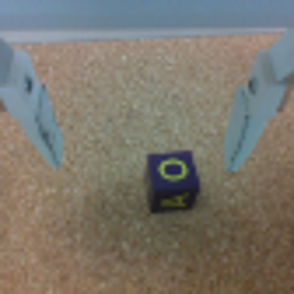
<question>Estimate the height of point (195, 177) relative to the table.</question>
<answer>3.5 cm.</answer>
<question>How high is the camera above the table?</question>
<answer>26.3 cm.</answer>
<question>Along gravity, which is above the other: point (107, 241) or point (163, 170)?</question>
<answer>Point (163, 170).</answer>
